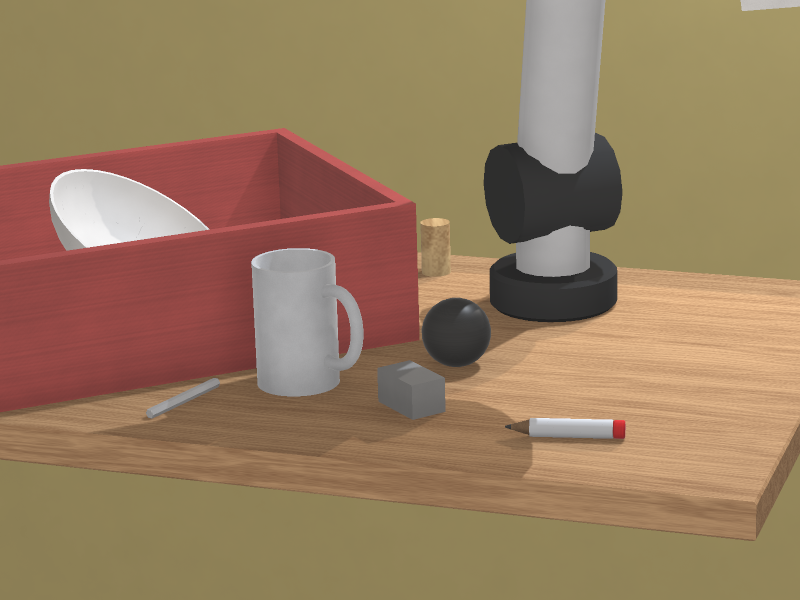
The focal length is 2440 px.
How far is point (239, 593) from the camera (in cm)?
282.2
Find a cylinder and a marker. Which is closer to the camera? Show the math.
Cylinder: pixel (435, 247), depth: about 222.2 cm
Marker: pixel (571, 428), depth: about 182.8 cm
Depths: 182.8 < 222.2
Closer: marker
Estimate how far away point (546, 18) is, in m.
2.013
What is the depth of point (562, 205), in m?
2.074
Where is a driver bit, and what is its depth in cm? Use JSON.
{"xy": [182, 398], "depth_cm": 192.7}
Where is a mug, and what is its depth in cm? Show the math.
Pixel: (300, 322)
Opposite edges: (304, 248), (312, 394)
Span in pixels = sqrt((312 - 304)^2 + (394 - 248)^2) = 146 px
True span: about 12.0 cm
Depth = focal length * true span / span in pixels = 2440 * 12.0 / 146 = 200.5 cm
